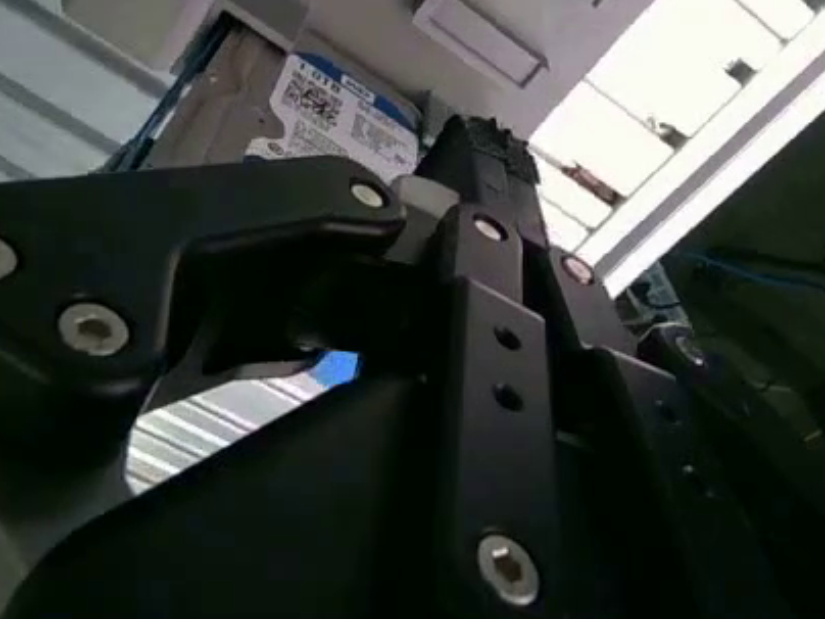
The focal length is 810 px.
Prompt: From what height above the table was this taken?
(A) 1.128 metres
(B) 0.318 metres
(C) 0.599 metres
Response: (B) 0.318 metres

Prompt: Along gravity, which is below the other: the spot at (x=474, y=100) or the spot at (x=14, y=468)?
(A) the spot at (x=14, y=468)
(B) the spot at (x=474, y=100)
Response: (B) the spot at (x=474, y=100)

